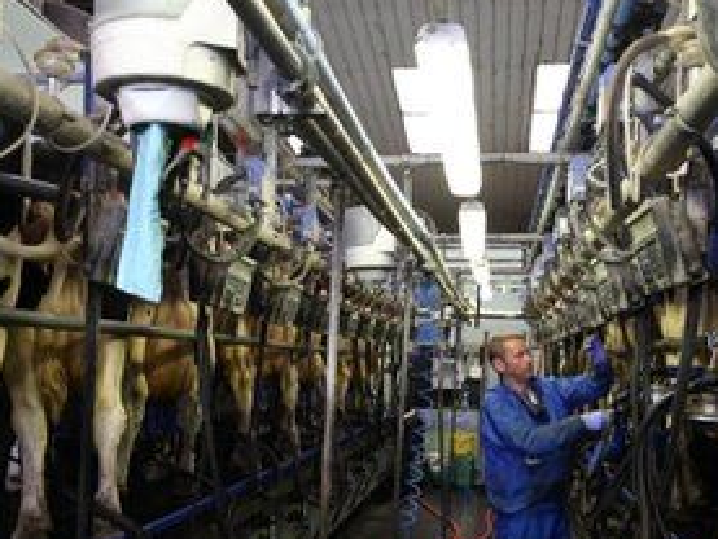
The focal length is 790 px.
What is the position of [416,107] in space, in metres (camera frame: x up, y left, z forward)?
(1.47, -0.54, 7.17)

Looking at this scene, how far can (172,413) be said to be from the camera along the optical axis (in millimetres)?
5076

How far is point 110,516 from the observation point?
2514mm

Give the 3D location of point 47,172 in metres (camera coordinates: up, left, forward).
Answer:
(0.35, 1.12, 3.01)

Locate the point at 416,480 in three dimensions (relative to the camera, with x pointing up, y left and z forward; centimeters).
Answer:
(-221, -62, 817)

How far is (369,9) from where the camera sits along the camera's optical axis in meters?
5.63

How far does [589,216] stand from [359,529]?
3.96 meters

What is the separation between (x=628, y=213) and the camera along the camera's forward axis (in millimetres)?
2864

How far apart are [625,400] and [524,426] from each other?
0.43 meters

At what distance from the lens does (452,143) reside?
4681mm

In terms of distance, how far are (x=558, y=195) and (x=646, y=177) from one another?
4377 millimetres

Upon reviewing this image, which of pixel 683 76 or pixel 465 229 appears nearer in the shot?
pixel 683 76

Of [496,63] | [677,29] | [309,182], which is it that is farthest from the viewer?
[496,63]

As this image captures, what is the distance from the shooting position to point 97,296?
2.32 metres

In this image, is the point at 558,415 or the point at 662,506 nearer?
the point at 662,506

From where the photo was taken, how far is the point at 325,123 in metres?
2.19

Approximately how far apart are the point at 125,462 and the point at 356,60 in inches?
159

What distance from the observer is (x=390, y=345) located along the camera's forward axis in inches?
371

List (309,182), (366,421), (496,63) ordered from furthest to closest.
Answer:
1. (366,421)
2. (496,63)
3. (309,182)

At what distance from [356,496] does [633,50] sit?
586cm

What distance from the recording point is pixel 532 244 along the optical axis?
977 centimetres

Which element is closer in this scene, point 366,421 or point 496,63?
point 496,63

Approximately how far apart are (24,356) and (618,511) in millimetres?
3193
